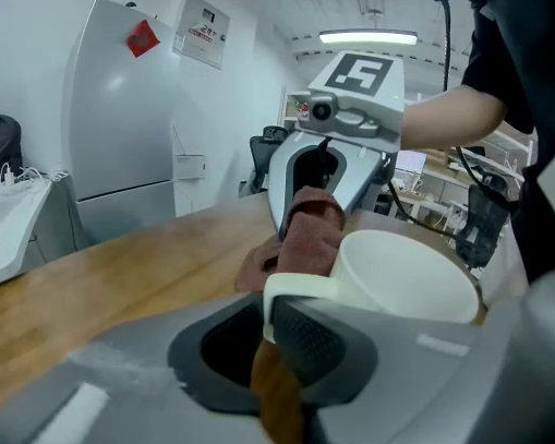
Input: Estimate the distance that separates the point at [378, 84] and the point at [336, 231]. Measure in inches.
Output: 5.0
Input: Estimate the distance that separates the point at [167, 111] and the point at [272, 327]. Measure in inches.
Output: 39.2
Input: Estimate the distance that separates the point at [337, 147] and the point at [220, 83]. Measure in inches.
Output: 64.1
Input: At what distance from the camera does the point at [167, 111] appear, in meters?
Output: 0.628
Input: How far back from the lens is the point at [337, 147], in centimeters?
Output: 13.4
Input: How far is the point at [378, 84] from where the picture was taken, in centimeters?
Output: 9.8
